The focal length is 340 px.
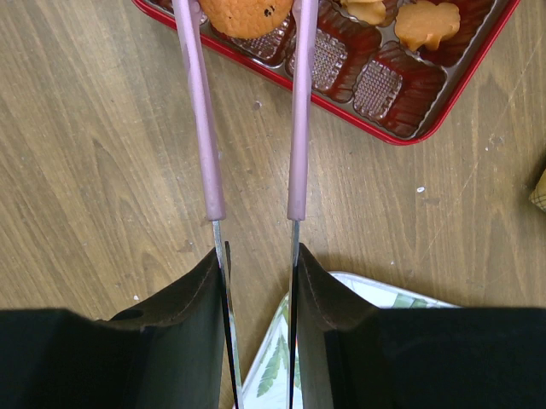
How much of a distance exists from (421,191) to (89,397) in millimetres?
261

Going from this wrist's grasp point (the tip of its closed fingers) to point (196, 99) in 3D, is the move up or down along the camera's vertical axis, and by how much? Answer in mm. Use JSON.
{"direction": "up", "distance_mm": 55}

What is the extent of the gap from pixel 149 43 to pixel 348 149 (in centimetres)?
15.2

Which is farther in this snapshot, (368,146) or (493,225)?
(493,225)

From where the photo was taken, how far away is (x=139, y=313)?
0.245 feet

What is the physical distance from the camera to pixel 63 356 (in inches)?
1.32

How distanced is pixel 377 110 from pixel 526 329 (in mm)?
219

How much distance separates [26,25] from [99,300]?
0.659 ft

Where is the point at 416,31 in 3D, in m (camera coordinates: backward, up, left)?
(-0.185, 0.098, -0.079)

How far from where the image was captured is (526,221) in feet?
0.901

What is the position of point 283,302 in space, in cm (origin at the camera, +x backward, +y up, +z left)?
(-26.5, -7.7, -0.7)

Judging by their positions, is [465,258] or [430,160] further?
[465,258]

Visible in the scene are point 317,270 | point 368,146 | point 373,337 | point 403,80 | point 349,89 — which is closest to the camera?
point 373,337

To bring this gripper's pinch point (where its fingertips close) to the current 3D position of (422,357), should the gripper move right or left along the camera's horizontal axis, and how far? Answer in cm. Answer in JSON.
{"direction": "right", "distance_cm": 2.0}

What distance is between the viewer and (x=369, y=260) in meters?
0.276

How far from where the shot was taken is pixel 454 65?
181 millimetres

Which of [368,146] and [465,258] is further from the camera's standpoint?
[465,258]

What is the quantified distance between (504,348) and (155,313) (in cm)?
6.6

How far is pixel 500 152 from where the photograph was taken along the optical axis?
25.3 centimetres

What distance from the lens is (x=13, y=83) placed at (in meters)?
0.216

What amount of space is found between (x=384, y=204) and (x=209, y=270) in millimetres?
186

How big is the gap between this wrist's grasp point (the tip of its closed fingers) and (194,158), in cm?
11.7

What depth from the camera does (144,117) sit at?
0.228 metres

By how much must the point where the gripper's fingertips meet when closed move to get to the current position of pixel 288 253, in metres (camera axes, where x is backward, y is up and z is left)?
(-0.120, -0.018, -0.017)

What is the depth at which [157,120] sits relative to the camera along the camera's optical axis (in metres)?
0.230

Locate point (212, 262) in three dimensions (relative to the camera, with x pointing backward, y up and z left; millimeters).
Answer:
(-118, -20, 22)

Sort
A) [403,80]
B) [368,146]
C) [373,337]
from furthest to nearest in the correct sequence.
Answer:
1. [368,146]
2. [403,80]
3. [373,337]
